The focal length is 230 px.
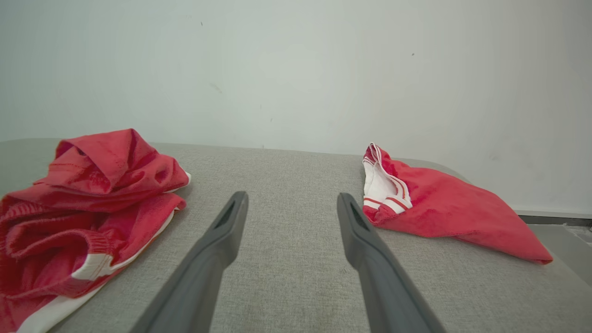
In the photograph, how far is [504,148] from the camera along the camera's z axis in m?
0.713

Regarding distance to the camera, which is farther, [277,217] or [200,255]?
[277,217]

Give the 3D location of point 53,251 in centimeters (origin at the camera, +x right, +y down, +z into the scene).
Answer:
(-20.1, 7.1, 18.1)

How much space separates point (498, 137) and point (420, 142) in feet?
0.811

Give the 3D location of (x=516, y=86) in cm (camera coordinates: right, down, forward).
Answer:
(63.2, -23.0, 62.5)

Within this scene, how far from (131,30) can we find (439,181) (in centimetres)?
79.4

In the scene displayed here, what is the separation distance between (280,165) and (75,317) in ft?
0.942

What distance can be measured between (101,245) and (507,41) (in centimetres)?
90.6

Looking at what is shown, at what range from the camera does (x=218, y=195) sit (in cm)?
29.5

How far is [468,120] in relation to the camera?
675 mm

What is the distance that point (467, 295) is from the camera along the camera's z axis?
0.665 ft

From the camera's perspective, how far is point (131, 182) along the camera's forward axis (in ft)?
0.649

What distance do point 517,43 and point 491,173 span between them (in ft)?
1.324

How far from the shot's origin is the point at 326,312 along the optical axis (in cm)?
18.3

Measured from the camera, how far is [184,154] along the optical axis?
409mm

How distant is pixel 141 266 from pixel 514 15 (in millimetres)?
910

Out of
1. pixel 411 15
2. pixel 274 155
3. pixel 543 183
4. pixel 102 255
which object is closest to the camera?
pixel 102 255

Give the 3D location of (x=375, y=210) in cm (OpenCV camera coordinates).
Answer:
(9.2, 5.0, 26.0)

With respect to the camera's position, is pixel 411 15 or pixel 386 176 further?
pixel 411 15

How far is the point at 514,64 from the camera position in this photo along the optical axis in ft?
1.963

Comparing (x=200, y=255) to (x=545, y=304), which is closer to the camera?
(x=200, y=255)

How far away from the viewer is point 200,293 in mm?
64

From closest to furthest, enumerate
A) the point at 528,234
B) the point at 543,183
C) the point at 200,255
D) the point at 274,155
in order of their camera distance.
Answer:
1. the point at 200,255
2. the point at 528,234
3. the point at 274,155
4. the point at 543,183
